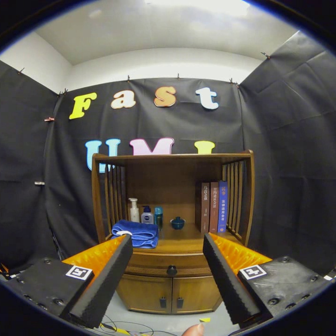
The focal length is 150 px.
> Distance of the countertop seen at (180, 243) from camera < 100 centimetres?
Yes.
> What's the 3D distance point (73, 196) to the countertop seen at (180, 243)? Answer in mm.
~1051 millimetres.
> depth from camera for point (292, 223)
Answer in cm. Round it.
~67 centimetres.
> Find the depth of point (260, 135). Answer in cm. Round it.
~104 centimetres.
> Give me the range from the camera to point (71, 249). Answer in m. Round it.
~1.04 metres.
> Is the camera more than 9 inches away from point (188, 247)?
Yes.
